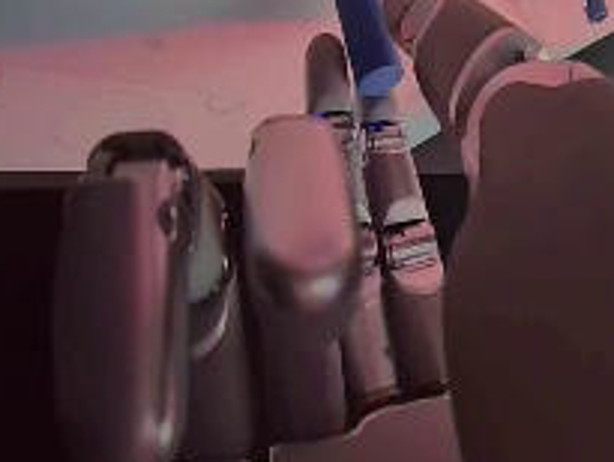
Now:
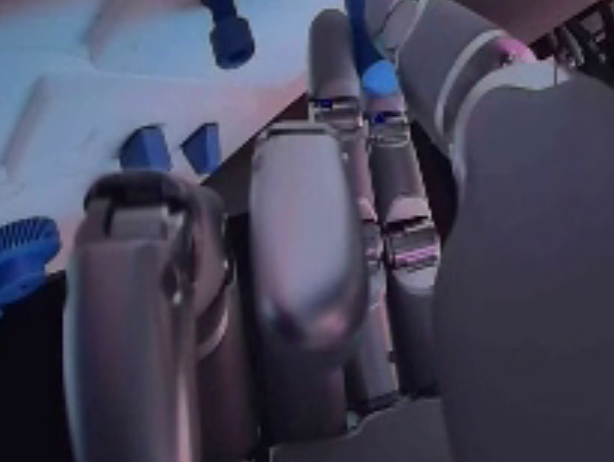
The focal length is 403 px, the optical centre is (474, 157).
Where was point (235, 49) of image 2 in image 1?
[597, 14]
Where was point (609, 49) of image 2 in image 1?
out of view
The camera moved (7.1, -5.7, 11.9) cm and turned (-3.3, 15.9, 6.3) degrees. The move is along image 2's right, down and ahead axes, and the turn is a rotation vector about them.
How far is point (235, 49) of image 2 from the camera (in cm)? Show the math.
Match in image 1: (597, 14)
Lens distortion: too large to triangulate
Depth ≈ 10.6 cm
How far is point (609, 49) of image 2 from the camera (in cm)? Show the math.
Match in image 1: out of view, so can't triangulate
Depth ≈ 76.0 cm
